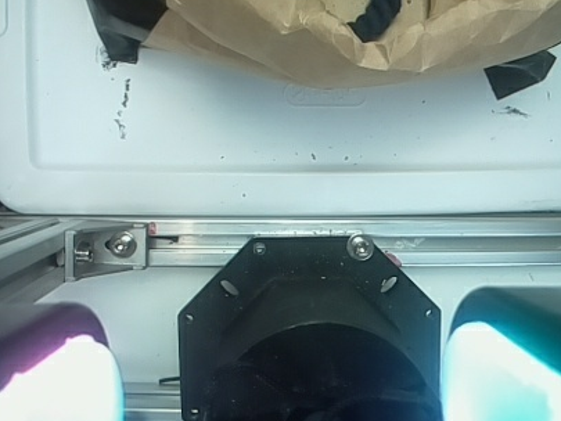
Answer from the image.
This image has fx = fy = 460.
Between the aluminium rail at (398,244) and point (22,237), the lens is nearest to point (22,237).
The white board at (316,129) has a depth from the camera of 283 mm.
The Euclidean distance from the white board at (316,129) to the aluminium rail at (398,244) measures 87 mm.
